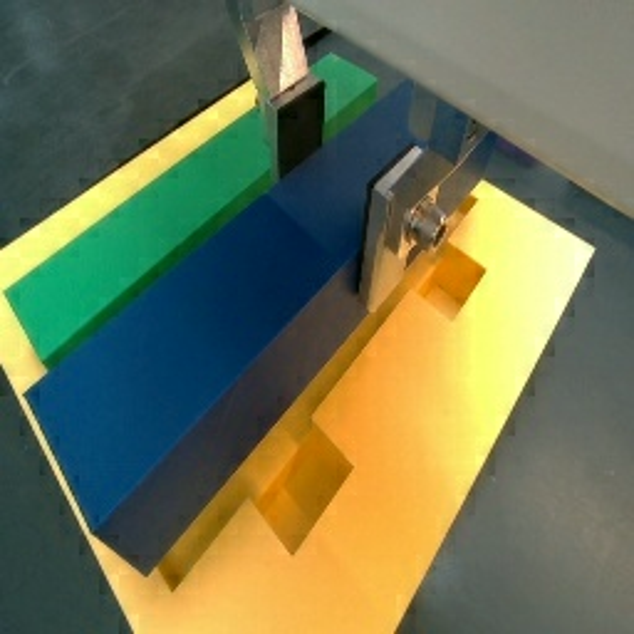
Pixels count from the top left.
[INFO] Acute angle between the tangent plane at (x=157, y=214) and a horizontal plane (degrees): 1
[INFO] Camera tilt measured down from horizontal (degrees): 52
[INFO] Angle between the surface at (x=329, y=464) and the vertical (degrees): 2
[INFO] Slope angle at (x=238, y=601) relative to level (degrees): 1
